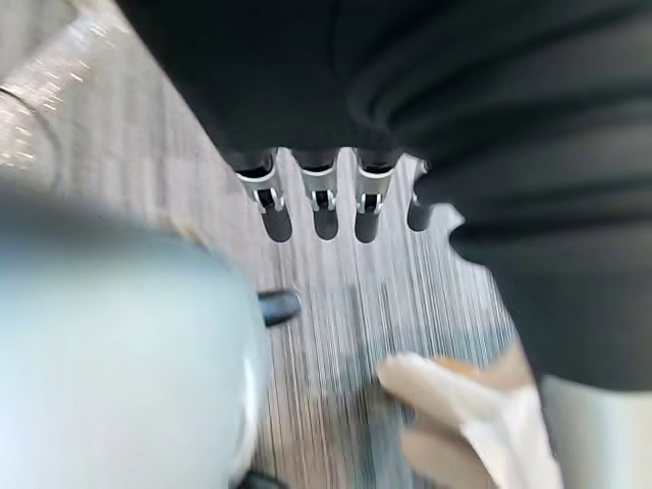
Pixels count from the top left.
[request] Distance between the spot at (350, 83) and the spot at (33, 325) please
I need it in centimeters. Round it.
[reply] About 13 centimeters.
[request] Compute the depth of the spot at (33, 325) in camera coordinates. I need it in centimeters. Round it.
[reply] About 10 centimeters.
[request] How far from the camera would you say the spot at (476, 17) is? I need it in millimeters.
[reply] About 42 millimeters.
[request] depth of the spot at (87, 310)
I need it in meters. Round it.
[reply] About 0.11 meters.
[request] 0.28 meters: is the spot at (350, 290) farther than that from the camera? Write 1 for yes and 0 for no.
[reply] 1
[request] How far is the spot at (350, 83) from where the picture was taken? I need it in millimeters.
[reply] About 62 millimeters.
